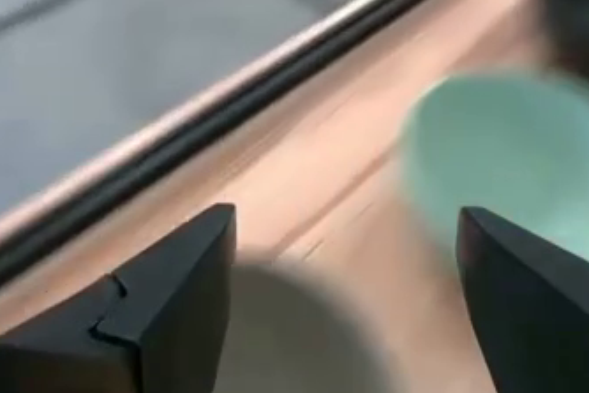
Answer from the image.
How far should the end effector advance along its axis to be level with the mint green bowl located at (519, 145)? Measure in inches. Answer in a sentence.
Along the gripper's pointing direction, the mint green bowl located at (519, 145) lies ahead of the fingertips by 11in.

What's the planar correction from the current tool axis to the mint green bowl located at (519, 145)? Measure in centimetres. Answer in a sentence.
Aligning the claw with the mint green bowl located at (519, 145) in the tool frame takes 14cm to the right and 9cm down.

